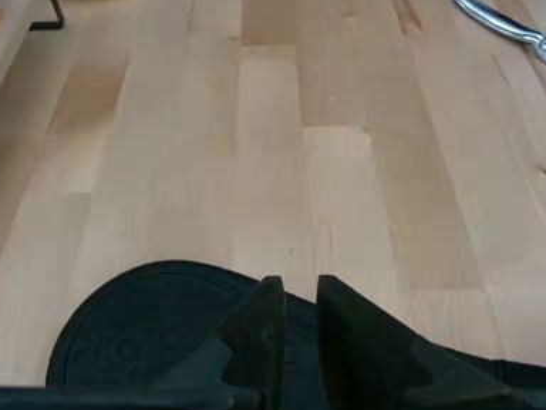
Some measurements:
Measure how far the point at <440, 318> and the point at <381, 23> are from each other. Answer in meters. Return JSON.
=> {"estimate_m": 0.278}
Which would the camera see as farther away: the point at <103, 140> or the point at <381, 23>? Return JSON.
=> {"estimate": "point at <381, 23>"}
The point at <113, 150> is how far from the camera (meters)? Return JSON.
=> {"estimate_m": 0.321}
How far is the point at <440, 318> from where the picture was taken (meters)? Return JSON.
=> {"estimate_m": 0.248}
what's the real distance the point at <373, 298> to the point at <113, 150>
Answer in meters. Return JSON.
=> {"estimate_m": 0.201}
What distance is there between the point at <103, 140> and the point at <313, 113> (meters)? Return JSON.
=> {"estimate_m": 0.155}
How far does the point at <313, 113> lie from the point of view of this shot (meters)? Return JSON.
=> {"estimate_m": 0.345}
Is the point at <373, 298> set back farther from the camera than the point at <423, 362>? Return JSON.
=> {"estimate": true}
